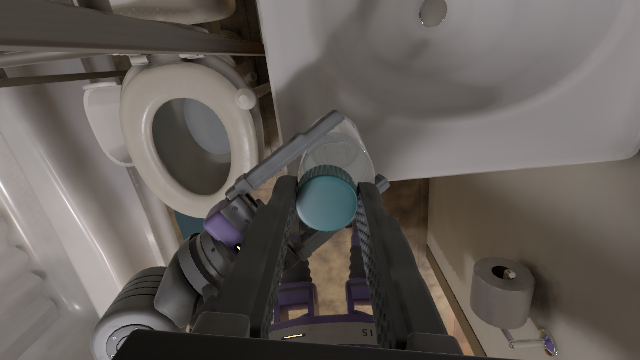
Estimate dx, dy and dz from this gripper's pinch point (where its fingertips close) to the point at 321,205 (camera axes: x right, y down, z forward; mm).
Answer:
(-3, 7, -13)

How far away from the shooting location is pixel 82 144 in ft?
3.236

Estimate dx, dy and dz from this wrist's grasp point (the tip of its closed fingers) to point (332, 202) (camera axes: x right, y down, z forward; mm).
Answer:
(3, 5, -14)

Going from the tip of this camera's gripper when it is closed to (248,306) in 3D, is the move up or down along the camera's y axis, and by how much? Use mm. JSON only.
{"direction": "down", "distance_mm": 26}

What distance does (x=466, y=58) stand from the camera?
16.59 inches

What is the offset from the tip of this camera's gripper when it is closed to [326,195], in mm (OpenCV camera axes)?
(0, 1, -16)

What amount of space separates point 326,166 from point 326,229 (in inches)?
1.36

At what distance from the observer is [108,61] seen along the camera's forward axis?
42.19 inches

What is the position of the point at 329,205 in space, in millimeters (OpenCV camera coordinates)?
(5, 13, 155)

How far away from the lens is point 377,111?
1.190 feet

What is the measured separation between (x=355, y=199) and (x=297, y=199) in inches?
1.19

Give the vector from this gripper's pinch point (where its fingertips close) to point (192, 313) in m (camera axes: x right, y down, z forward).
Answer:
(-0.101, 0.094, 0.055)

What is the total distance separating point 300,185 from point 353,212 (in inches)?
1.24

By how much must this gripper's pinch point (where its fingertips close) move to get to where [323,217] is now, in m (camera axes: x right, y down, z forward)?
(-0.002, 0.013, -0.010)

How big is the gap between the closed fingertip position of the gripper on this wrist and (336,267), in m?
1.341

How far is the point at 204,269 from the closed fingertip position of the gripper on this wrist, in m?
0.137

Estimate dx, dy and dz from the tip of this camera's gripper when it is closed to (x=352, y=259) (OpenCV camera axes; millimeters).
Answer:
(82, 203, 606)

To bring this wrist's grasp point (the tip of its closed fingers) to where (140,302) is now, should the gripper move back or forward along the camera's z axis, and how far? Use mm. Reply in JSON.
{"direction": "forward", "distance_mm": 70}

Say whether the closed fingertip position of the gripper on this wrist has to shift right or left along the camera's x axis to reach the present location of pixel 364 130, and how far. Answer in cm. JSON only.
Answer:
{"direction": "right", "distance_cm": 5.2}

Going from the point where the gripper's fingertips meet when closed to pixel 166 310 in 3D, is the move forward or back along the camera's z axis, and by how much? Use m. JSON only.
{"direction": "forward", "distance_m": 0.067}
